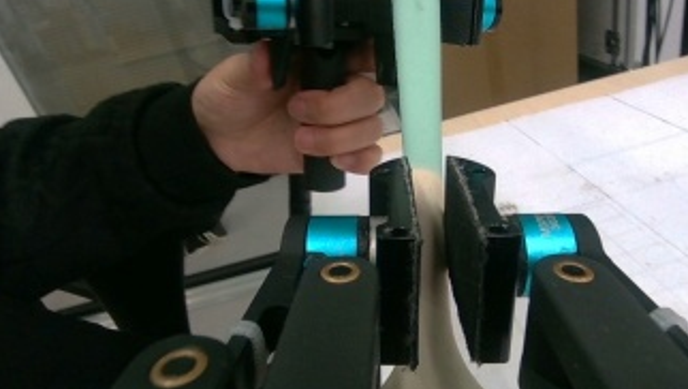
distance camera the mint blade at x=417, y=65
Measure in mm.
103mm
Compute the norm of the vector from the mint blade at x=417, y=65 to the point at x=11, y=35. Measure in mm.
2178mm
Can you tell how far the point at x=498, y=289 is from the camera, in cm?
7.4cm
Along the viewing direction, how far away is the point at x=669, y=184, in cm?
35.7cm
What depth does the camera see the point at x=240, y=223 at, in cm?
187.6cm
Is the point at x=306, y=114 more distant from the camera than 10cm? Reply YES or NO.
YES
